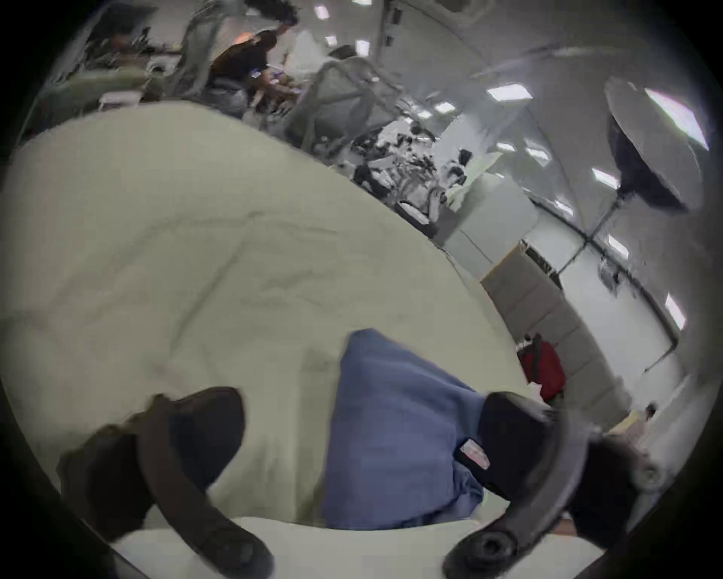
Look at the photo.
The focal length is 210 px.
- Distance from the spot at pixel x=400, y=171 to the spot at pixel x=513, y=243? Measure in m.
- 2.30 m
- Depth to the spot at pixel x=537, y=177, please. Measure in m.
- 5.57 m
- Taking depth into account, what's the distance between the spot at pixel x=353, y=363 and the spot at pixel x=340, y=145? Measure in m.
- 1.28 m
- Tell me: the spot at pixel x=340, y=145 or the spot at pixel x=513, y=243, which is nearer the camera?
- the spot at pixel x=340, y=145
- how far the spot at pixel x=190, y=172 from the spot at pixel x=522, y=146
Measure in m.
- 8.71 m
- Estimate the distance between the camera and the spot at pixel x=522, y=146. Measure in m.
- 4.83 m
